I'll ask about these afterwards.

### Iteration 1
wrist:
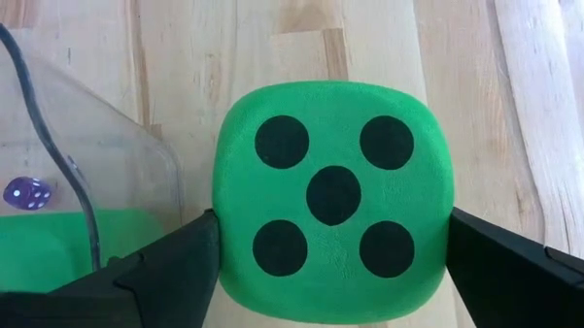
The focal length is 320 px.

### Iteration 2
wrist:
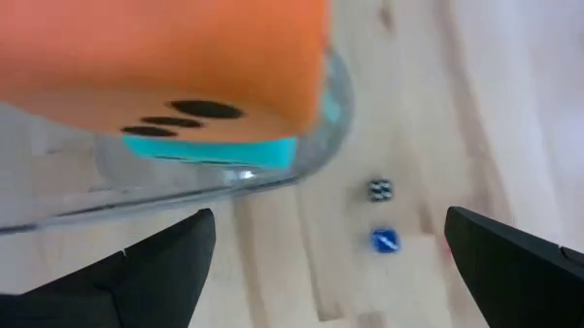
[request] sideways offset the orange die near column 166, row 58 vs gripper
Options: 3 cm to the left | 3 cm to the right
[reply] 3 cm to the left
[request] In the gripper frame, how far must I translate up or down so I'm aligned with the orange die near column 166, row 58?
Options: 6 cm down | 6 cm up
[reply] 6 cm up

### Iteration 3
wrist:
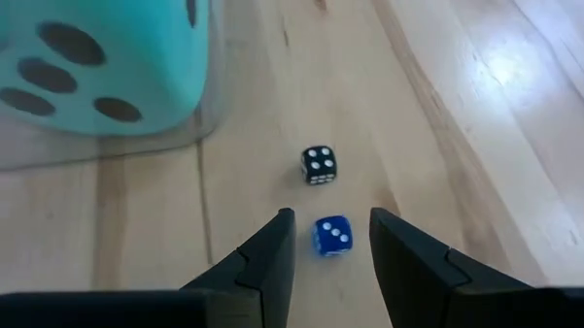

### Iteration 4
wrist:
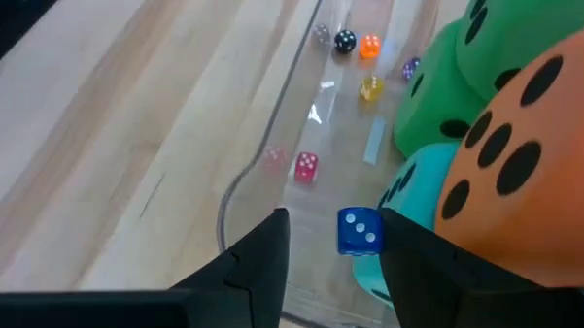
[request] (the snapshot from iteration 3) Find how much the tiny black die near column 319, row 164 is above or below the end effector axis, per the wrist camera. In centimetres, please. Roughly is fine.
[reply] 1 cm up
